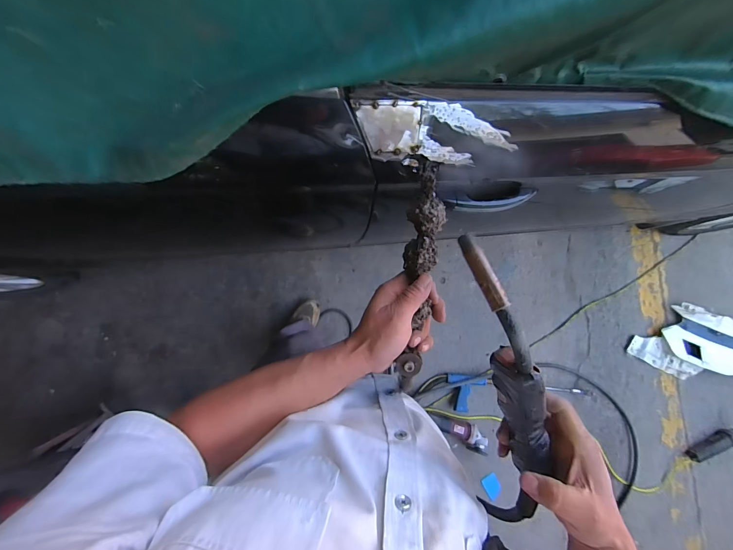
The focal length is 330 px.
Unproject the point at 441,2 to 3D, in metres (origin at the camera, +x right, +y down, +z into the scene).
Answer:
(0.067, -0.244, 0.296)

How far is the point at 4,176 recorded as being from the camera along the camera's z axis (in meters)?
0.428

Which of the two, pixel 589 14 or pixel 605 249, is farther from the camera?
pixel 605 249

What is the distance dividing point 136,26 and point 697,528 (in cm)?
235.5

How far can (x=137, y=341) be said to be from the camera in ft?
4.076

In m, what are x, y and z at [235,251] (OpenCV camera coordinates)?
(-0.515, -0.091, 1.301)

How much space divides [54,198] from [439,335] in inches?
55.47

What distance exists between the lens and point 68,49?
13.68 inches

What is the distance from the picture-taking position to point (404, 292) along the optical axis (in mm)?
350

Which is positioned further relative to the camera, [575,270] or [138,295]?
[575,270]

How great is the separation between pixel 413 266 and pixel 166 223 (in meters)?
1.173

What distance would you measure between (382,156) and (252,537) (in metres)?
0.456

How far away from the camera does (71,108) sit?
38.4 cm

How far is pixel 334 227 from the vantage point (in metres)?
1.277

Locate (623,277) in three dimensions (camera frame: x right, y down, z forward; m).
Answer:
(1.154, 0.010, 1.489)

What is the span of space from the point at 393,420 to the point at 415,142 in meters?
0.378

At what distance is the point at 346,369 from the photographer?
1.165ft

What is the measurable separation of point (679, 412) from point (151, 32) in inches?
83.30

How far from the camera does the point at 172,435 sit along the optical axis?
0.971 ft

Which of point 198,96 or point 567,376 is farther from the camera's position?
point 567,376

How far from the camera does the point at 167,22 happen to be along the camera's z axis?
337 millimetres

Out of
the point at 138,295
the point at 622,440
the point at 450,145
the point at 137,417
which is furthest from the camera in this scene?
the point at 622,440

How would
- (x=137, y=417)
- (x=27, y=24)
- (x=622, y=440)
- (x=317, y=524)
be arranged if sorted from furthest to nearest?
(x=622, y=440), (x=27, y=24), (x=137, y=417), (x=317, y=524)
